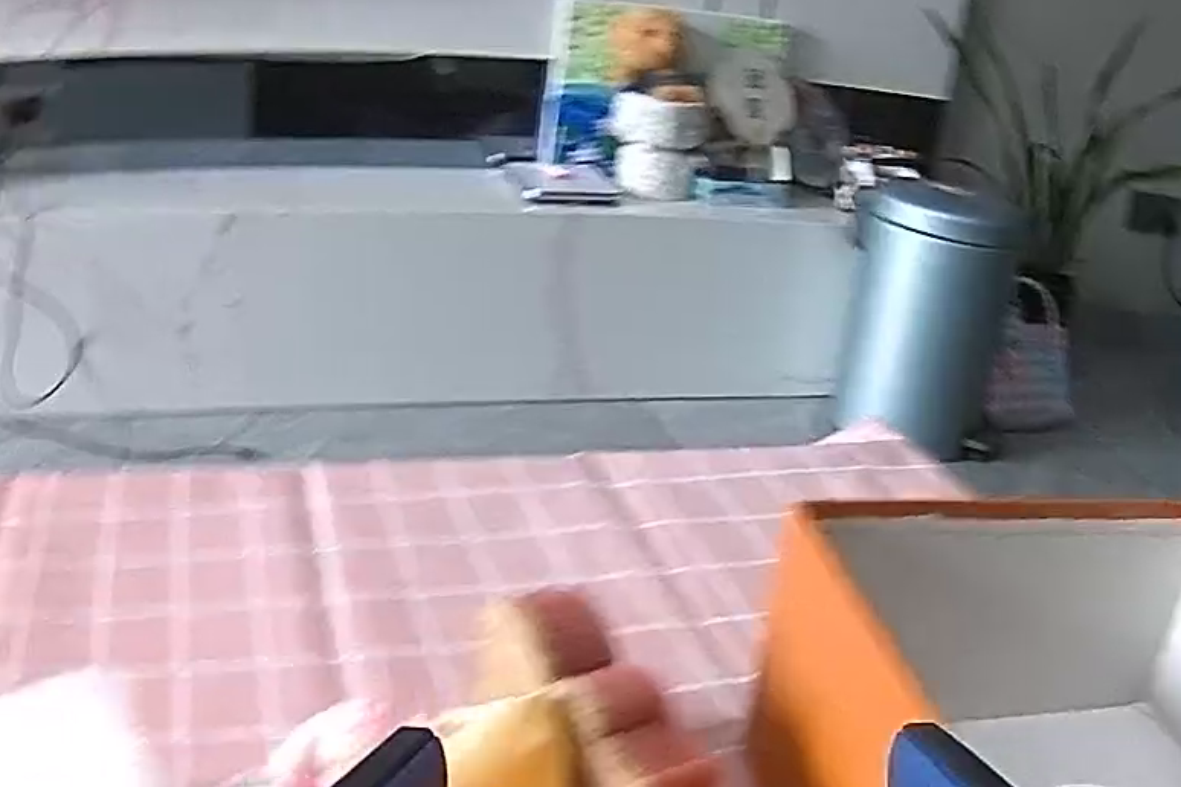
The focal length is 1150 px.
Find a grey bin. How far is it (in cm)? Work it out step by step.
Pixel: (934, 282)
Edges: (851, 302), (999, 333)
Size in pixels = √((999 − 851)² + (333 − 302)²) = 151 px
Real size ≈ 23.1 cm
Distance from the camera = focal length × real size / size in pixels = 1150 × 23.1 / 151 = 175.9 cm
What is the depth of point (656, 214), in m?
1.672
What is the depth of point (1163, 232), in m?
2.336
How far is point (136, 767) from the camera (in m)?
0.307
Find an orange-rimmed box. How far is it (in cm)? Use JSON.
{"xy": [1137, 647], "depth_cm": 50.1}
